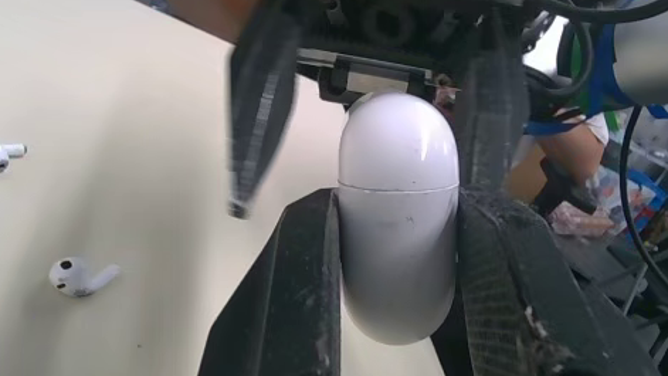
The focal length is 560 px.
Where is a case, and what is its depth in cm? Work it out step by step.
Pixel: (393, 217)
Endpoints: (390, 343), (401, 94)
Apparent size = √((401 − 390)² + (343 − 94)²) = 249 px
Real size ≈ 4.2 cm
Depth = focal length × real size ÷ apparent size = 560 × 4.2 ÷ 249 = 9.4 cm
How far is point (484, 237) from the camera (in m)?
0.08
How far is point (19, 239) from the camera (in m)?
0.24
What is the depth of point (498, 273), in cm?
7.2
